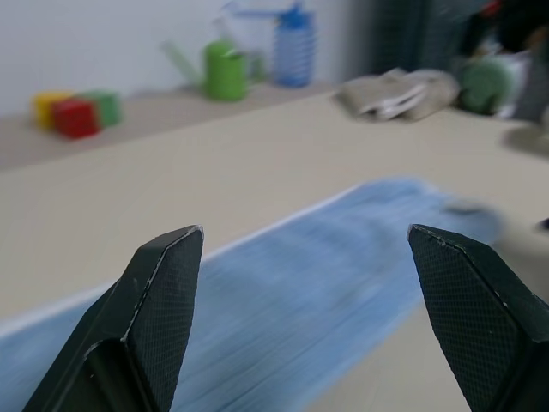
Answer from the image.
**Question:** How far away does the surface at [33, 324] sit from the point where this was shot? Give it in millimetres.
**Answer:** It's roughly 177 millimetres from the lens.

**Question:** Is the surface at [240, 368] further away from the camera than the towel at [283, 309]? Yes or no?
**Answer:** no

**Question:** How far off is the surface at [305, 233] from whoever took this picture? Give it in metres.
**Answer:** I'd estimate 0.243 metres.

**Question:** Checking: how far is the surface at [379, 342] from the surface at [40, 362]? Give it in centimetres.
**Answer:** About 16.5 centimetres, straight-line.

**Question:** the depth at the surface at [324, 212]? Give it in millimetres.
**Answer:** 275 millimetres or so.

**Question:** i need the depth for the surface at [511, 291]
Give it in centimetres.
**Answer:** About 6.4 centimetres from the camera.

